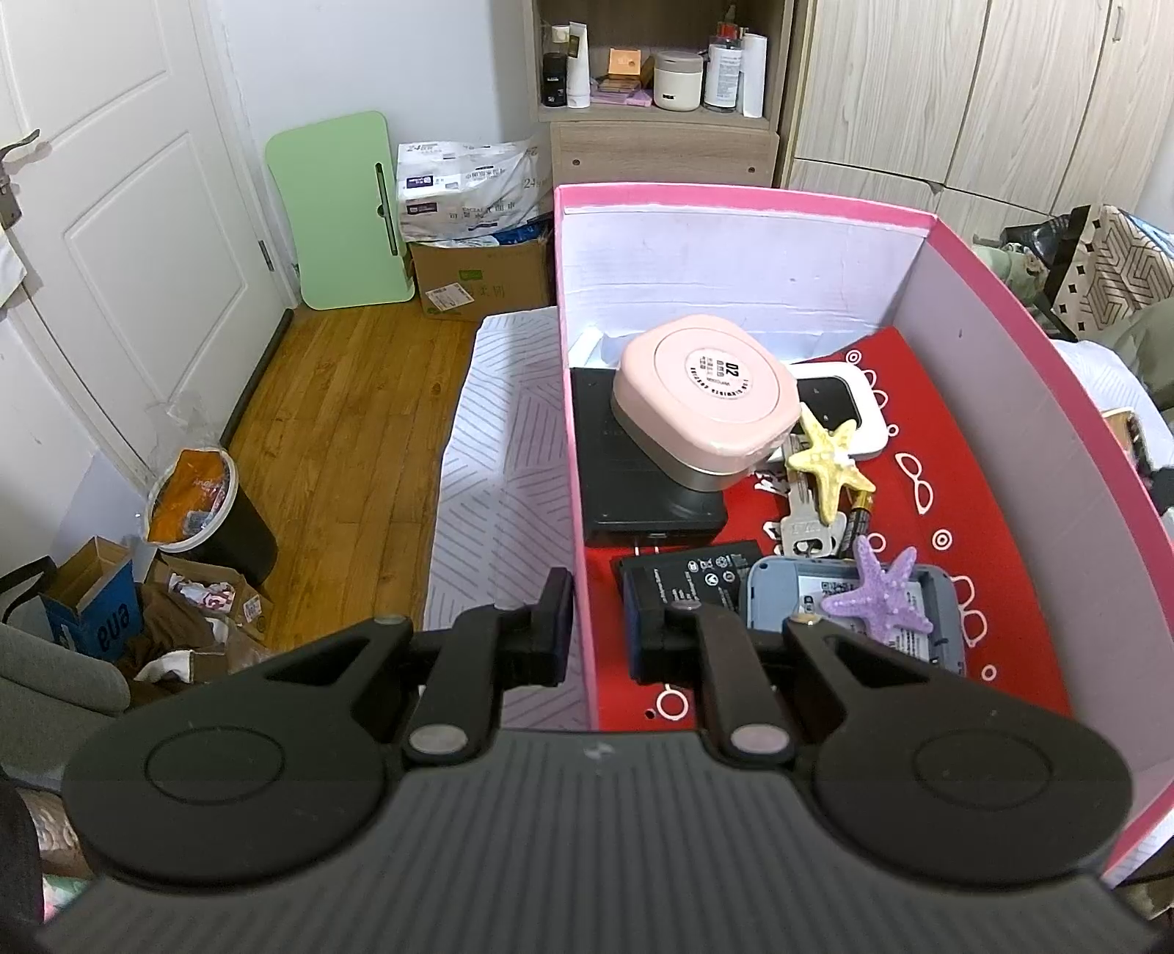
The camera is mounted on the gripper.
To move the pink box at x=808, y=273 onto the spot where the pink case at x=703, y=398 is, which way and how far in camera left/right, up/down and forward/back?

Left: 2.7 inches / down: 2.9 inches / back: 2.0 inches

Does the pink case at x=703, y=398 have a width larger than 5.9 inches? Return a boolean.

False

